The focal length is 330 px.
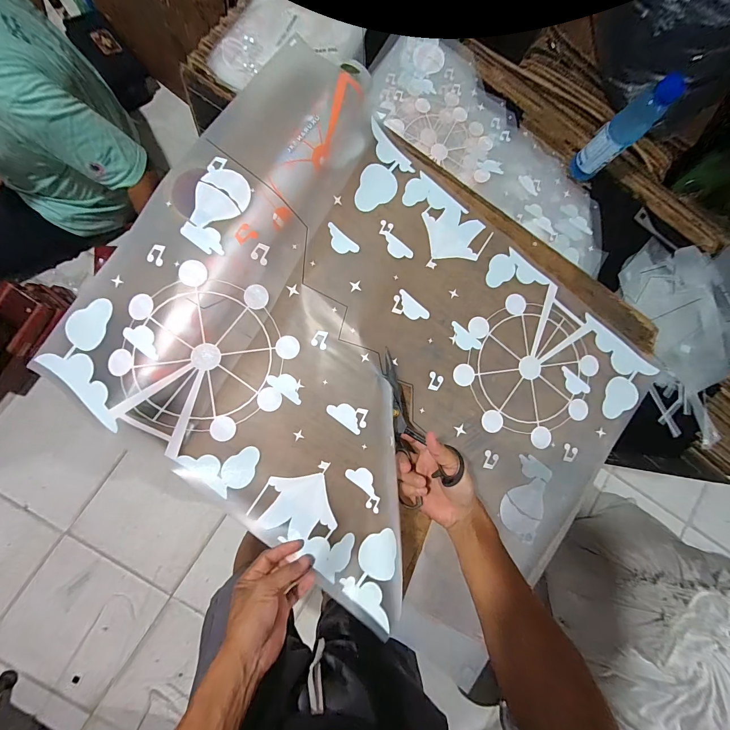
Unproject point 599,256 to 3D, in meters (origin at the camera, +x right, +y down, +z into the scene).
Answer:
(0.525, -0.242, 0.742)

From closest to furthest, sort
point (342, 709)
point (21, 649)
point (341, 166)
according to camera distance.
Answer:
point (342, 709)
point (341, 166)
point (21, 649)

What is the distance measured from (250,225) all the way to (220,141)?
12.5 centimetres

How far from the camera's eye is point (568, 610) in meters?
1.109

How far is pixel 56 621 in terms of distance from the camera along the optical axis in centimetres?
109.1

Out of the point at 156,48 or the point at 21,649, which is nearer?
the point at 21,649

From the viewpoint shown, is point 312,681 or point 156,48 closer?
point 312,681

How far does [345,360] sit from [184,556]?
1.103 metres

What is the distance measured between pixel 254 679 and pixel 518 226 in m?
0.699

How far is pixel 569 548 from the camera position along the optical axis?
3.839ft

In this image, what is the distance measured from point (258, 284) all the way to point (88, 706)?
5.160 ft

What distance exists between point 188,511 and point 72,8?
5.947 ft

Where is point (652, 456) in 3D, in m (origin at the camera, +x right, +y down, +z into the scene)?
(0.732, 0.234, 0.846)

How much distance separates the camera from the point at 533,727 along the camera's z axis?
11.83 inches

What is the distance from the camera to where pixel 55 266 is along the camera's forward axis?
1.170m

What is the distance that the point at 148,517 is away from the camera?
1161 mm

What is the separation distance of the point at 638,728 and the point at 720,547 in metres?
0.880

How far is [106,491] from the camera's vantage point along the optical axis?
115.3 centimetres

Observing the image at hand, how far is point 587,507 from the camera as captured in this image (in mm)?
1340

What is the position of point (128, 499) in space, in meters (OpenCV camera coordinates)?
(-0.826, 0.472, 1.161)

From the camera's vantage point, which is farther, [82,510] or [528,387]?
[82,510]

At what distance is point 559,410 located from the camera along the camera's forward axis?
541mm

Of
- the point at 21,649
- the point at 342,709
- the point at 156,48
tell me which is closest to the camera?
the point at 342,709
